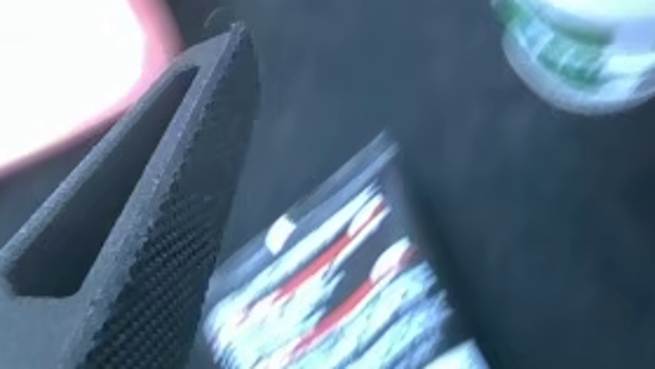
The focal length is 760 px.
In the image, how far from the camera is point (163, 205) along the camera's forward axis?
10.1cm

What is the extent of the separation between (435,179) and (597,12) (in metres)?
0.10

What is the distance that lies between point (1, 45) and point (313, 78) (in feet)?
0.29

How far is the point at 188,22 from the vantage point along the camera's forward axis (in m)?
0.24

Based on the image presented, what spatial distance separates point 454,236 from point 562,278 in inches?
1.25

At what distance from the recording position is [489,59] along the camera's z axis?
0.696 ft

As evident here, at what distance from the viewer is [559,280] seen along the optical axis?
0.20 m

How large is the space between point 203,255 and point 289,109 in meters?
0.12

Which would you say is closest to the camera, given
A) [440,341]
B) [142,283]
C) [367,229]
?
[142,283]

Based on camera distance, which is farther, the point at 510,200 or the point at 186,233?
the point at 510,200

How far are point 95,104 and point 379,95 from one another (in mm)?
78

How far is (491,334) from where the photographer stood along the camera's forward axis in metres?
0.21

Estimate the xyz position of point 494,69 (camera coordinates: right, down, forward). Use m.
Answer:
(0.047, -0.033, 0.212)

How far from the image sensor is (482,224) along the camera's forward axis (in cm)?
21.1

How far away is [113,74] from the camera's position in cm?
22.2

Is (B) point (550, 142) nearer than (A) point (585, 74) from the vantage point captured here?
No

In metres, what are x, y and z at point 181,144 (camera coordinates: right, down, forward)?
(-0.019, -0.006, 0.109)

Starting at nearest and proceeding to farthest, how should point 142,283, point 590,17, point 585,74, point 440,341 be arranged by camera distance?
point 142,283 < point 590,17 < point 585,74 < point 440,341

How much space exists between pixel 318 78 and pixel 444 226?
2.26 inches

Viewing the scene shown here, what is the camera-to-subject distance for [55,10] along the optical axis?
0.23 m

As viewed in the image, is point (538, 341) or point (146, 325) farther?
point (538, 341)

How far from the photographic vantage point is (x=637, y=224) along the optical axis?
198 millimetres

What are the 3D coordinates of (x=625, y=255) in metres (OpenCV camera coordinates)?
(0.080, 0.020, 0.198)
